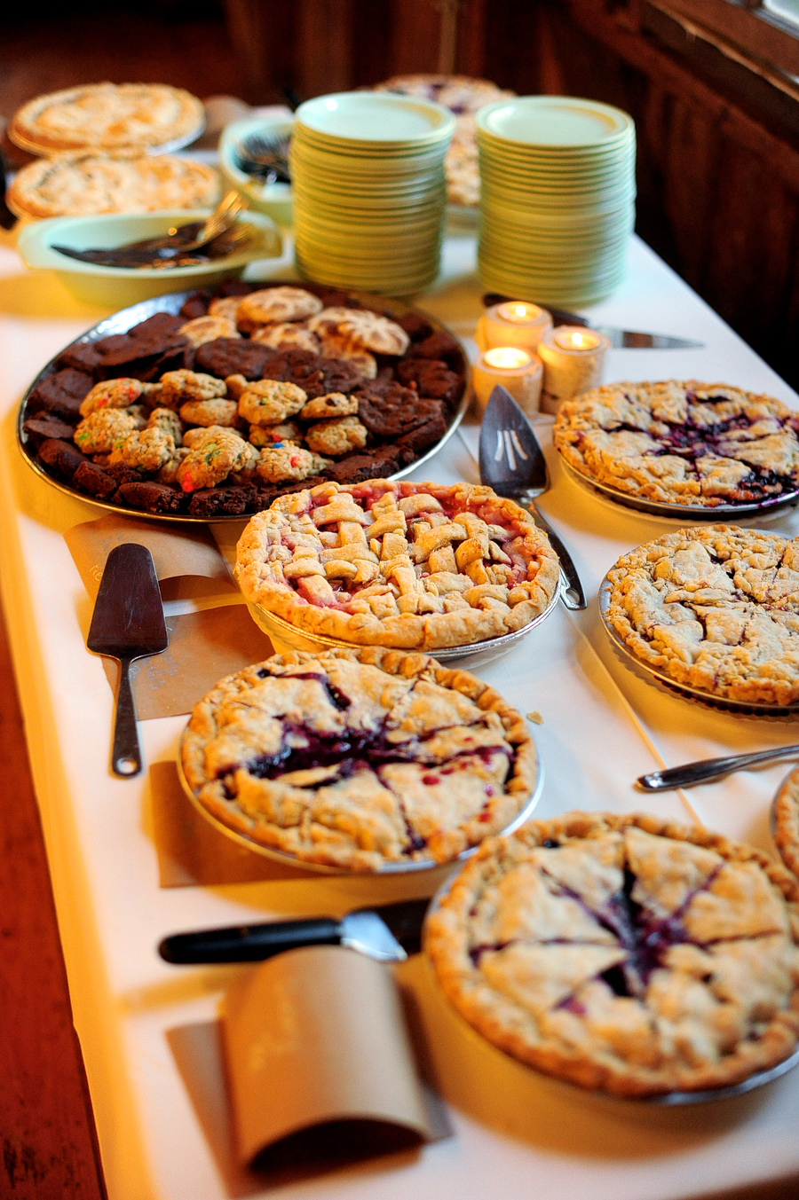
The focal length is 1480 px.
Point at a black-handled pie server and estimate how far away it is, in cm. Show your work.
Location: (128, 639)
Edges: (125, 778), (130, 543)
Apparent size = sqrt((130 - 125)^2 + (778 - 543)^2) = 235 px
Actual size ≈ 17.6 cm
Distance = focal length * actual size / apparent size = 1480 * 17.6 / 235 = 110.8 cm
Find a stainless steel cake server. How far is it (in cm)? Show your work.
Location: (293, 935)
Edges: (159, 949), (421, 925)
Apparent size = sqrt((421 - 159)^2 + (949 - 925)^2) = 263 px
Actual size ≈ 15.5 cm
Distance = focal length * actual size / apparent size = 1480 * 15.5 / 263 = 87.2 cm
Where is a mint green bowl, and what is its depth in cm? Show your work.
Location: (135, 231)
Edges: (22, 254), (281, 250)
Apparent size = sqrt((281 - 22)^2 + (254 - 250)^2) = 259 px
Actual size ≈ 27.7 cm
Distance = focal length * actual size / apparent size = 1480 * 27.7 / 259 = 158.3 cm
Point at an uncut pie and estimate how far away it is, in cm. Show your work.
Location: (359, 757)
Edges: (182, 748), (537, 769)
Apparent size = sqrt((537 - 182)^2 + (769 - 748)^2) = 356 px
Actual size ≈ 23.1 cm
Distance = focal length * actual size / apparent size = 1480 * 23.1 / 356 = 96.0 cm
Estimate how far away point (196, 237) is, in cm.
165.9
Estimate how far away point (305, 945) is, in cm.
86.8
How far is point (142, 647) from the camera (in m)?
1.091
